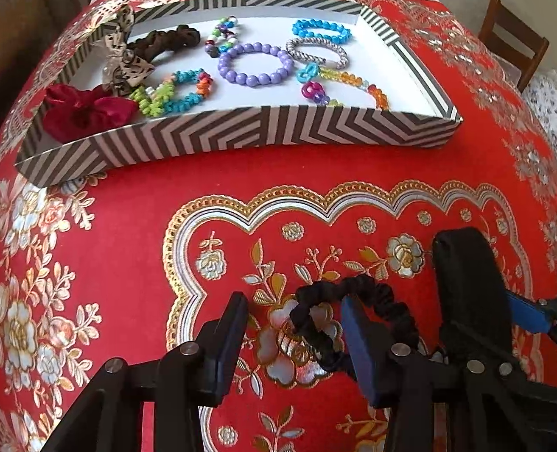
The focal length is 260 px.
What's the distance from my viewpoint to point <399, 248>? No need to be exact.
0.15 meters.
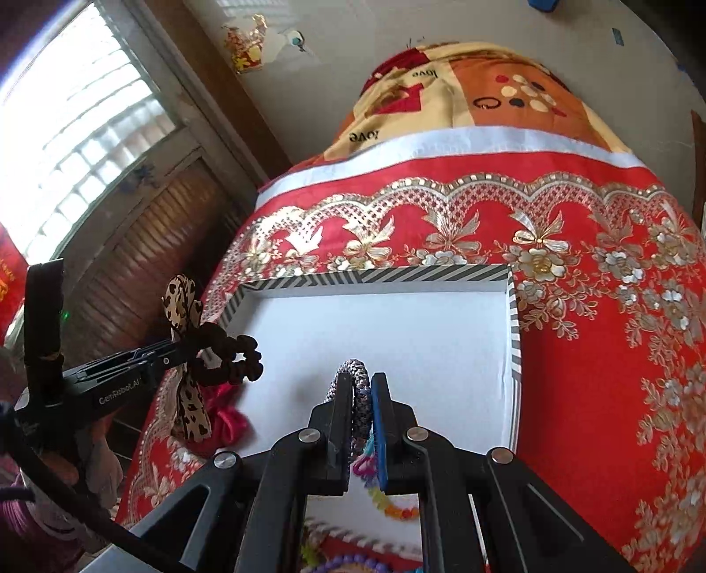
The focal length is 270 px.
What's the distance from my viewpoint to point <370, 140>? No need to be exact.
0.39 meters.
